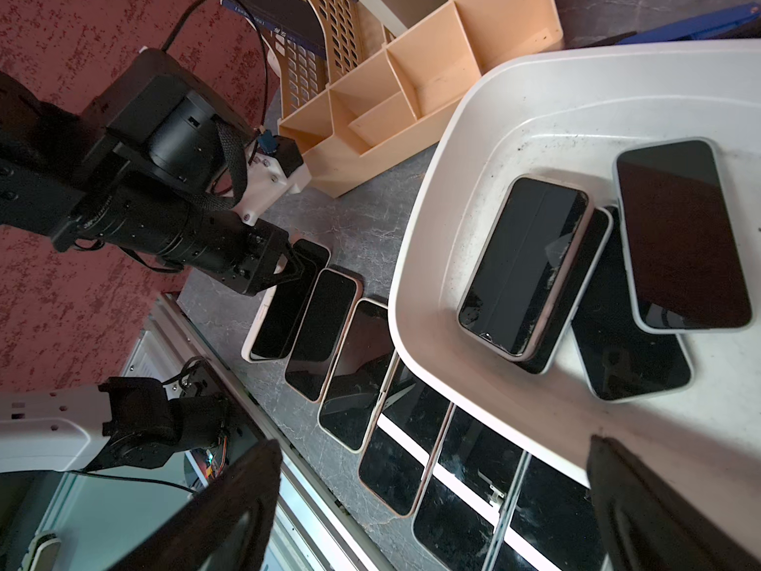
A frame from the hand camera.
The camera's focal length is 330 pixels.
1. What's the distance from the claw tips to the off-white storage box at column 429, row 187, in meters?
The off-white storage box at column 429, row 187 is 0.250 meters away.
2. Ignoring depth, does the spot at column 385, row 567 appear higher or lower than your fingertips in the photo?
The spot at column 385, row 567 is lower in the photo.
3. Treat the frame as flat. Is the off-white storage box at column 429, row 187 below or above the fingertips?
In the frame, the off-white storage box at column 429, row 187 is above the fingertips.
